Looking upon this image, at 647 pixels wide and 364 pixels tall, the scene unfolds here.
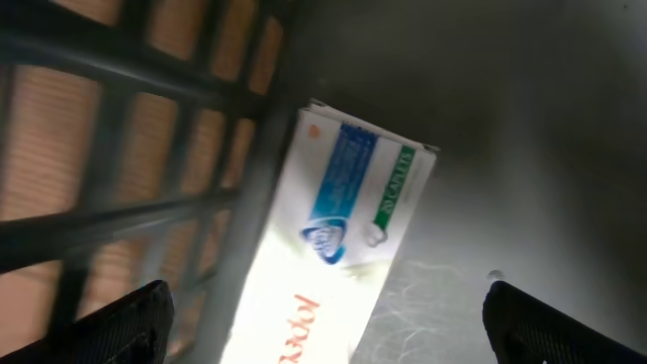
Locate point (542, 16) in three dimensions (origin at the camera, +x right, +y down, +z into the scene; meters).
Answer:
(0.106, -0.081, 0.159)

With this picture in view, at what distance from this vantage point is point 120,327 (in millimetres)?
77

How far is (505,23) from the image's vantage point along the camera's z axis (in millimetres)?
161

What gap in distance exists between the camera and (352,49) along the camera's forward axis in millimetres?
172

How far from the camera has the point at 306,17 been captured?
0.174m

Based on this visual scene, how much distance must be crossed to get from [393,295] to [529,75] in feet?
0.436

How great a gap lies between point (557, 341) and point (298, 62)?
158 mm

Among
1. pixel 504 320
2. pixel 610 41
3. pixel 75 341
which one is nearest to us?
pixel 75 341

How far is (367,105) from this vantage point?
0.173 m

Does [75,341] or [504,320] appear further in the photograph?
[504,320]

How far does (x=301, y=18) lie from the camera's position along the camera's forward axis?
0.571 ft

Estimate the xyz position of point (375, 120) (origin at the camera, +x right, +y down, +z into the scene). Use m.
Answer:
(0.026, -0.032, 0.172)

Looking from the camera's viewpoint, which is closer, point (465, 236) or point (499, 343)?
point (499, 343)

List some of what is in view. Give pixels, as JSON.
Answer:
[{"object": "white box", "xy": [344, 202]}, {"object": "wall", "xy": [132, 211]}]

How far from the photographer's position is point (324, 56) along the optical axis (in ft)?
0.569

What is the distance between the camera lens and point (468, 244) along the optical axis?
6.79 inches

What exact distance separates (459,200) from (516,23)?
9.2 centimetres

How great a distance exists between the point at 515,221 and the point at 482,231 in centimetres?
1.7
